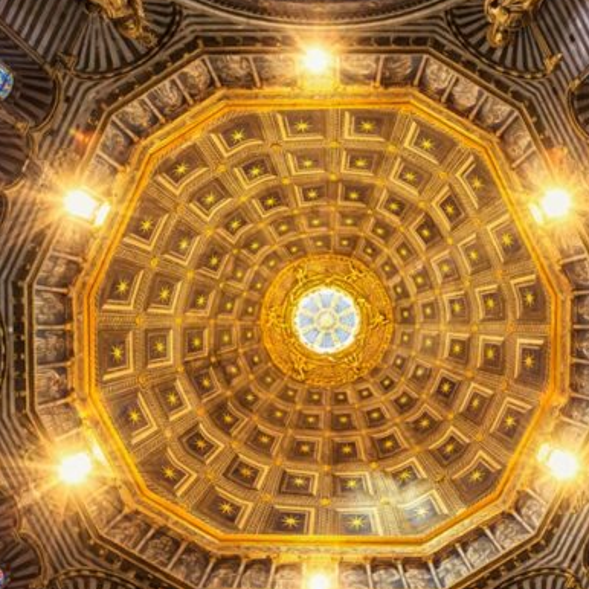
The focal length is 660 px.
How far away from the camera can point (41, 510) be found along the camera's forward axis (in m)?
20.3

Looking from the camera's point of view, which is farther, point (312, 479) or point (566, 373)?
point (312, 479)

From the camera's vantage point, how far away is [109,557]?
21291mm

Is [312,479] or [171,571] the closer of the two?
[171,571]

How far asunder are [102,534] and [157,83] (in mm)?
14312

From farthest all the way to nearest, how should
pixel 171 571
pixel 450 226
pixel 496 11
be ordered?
pixel 450 226
pixel 171 571
pixel 496 11

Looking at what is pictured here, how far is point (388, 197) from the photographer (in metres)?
28.1

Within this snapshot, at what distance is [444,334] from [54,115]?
1765 cm

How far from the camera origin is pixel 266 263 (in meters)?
30.1

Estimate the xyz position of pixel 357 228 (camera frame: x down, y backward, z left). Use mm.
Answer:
(-2924, -29622, -2837)

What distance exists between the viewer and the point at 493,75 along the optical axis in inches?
773

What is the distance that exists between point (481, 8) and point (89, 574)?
2076 cm

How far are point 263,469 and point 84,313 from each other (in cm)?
1029

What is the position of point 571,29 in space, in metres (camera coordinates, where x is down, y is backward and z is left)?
(-6.95, -17.61, -7.30)

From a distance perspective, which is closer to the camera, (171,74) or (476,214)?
(171,74)

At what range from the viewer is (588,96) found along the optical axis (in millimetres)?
18285

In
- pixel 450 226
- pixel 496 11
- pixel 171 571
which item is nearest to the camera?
pixel 496 11

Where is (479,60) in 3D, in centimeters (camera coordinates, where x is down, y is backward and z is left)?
(-678, -1950, -540)

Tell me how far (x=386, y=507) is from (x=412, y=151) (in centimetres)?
1419

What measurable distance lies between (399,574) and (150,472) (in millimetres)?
10297

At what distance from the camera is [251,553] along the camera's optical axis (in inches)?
918

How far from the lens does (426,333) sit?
29252 mm

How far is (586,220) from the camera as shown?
64.6 ft
